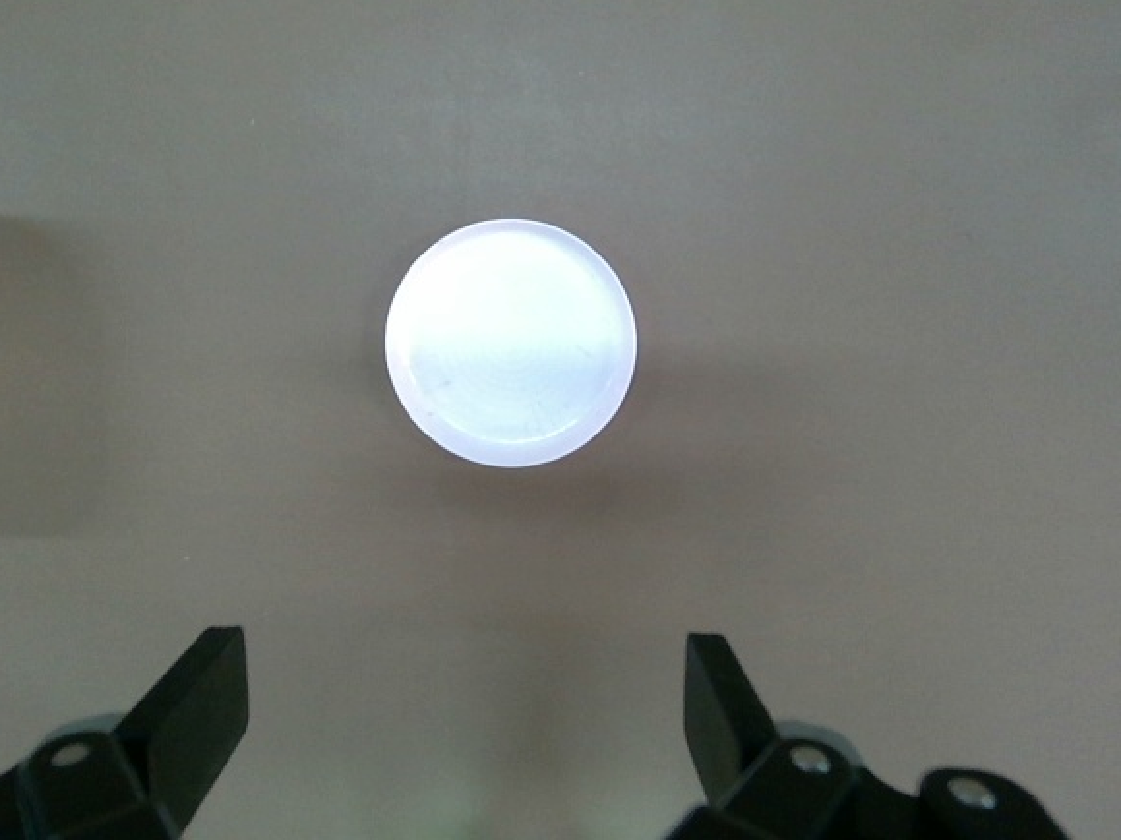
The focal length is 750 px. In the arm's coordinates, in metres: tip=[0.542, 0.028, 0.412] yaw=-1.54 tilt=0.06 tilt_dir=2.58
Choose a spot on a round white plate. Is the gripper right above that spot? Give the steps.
Round white plate: pixel (510, 341)
Going straight down, the gripper lands at: (521, 366)
Offset right in the image ≈ -0.008 m
Offset up in the image ≈ 0.018 m
Image right, in the arm's axes = (cos(yaw), sin(yaw)) = (cos(-1.54), sin(-1.54)) = (0.031, -1.000)
Image up, in the arm's axes = (-sin(yaw), cos(yaw)) = (1.000, 0.031)
Move = offset right * image right + offset up * image up = -0.008 * (0.031, -1.000) + 0.018 * (1.000, 0.031) = (0.018, 0.009) m
Target = tip + move = (0.542, 0.028) + (0.018, 0.009) = (0.560, 0.037) m
Length of the move = sqrt(0.018^2 + 0.009^2) = 0.02012 m
Lined up (within 0.02 m)? 0.02012 >= 0.02, so no
